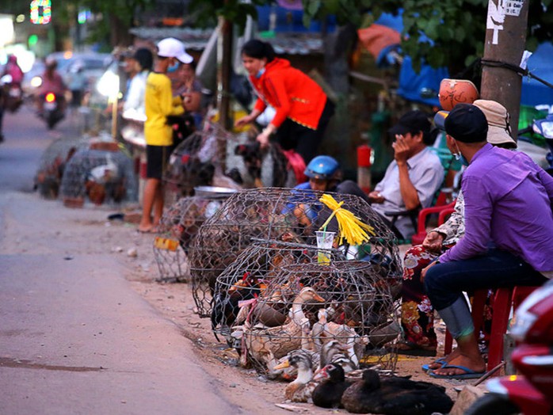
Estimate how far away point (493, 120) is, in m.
10.336
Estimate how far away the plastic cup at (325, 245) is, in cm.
1061.7
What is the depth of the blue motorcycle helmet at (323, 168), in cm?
1384.4
